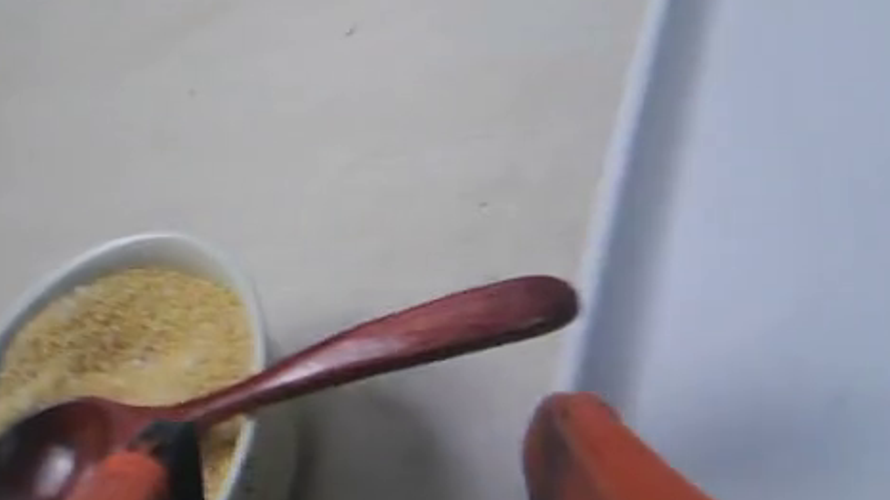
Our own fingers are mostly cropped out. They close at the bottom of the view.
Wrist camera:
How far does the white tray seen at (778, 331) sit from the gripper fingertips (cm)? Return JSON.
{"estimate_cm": 14.7}
